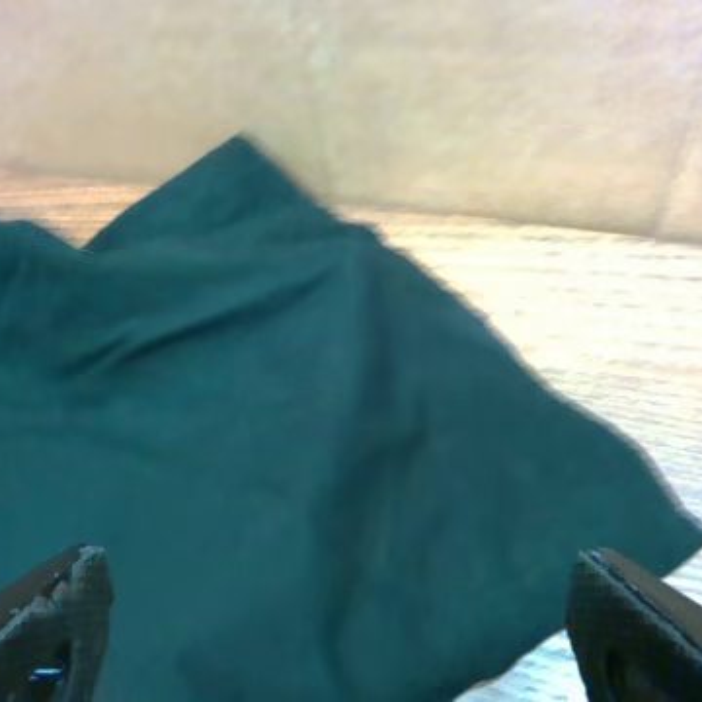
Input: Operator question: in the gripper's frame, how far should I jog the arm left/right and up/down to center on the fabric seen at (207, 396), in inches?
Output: Left by 2.1 in, down by 2.1 in
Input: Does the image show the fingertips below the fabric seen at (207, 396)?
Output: Yes
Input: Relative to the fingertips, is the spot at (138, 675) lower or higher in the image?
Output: Lower
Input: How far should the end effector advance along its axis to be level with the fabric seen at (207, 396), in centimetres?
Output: 15.2 cm
